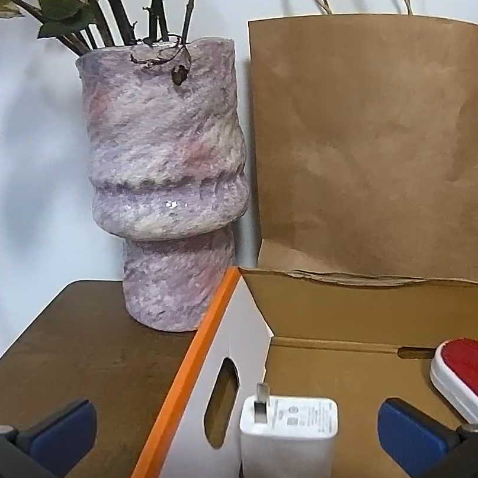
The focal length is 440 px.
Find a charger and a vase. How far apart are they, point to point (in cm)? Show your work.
Charger: pixel (288, 434), depth ≈ 21.2 cm
Vase: pixel (166, 145), depth ≈ 29.2 cm
Difference in the image plane ≈ 18.8 cm
Depth difference = 29.2 − 21.2 = 8.0 cm
Straight-line distance = √(difference in the image plane² + depth difference²) = √(18.8² + 8.0²) = 20.4 cm
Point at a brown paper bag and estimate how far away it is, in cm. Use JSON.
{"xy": [374, 113], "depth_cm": 31.2}
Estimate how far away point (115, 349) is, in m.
0.37
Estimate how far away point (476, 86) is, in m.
0.28
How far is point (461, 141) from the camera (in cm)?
30.1
